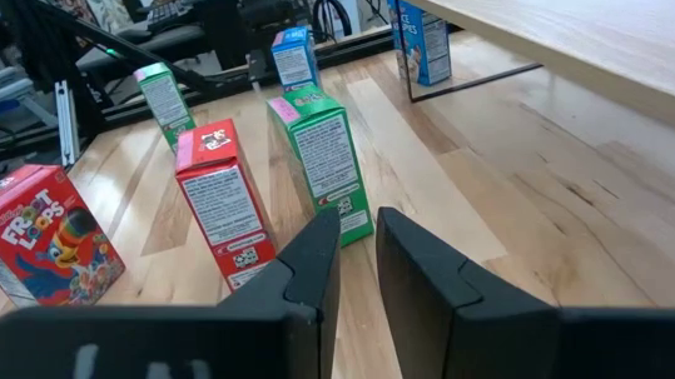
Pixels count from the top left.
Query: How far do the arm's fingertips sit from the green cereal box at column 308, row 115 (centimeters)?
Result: 18.5
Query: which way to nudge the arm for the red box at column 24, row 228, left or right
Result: left
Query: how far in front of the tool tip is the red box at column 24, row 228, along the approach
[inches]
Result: 6.6
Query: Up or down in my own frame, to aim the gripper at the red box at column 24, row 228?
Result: down
